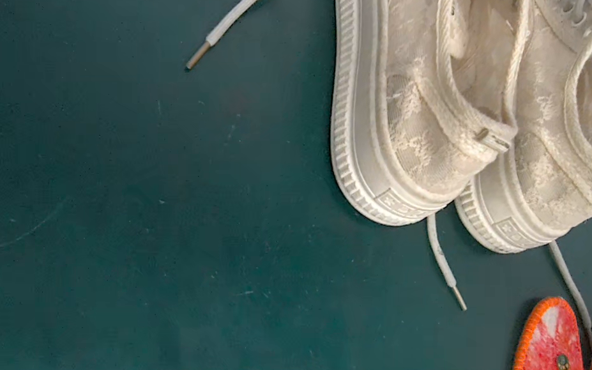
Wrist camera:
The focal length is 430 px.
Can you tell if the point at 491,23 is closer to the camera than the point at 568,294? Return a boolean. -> True
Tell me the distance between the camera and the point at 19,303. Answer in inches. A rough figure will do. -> Roughly 7in
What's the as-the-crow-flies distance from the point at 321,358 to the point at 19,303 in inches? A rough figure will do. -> Roughly 6in
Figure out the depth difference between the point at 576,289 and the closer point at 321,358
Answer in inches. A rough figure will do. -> Roughly 4in
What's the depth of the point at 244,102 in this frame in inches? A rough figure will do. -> Roughly 10in
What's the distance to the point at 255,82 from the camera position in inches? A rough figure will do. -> Roughly 10in
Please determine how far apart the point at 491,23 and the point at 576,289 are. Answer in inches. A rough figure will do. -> Roughly 9in
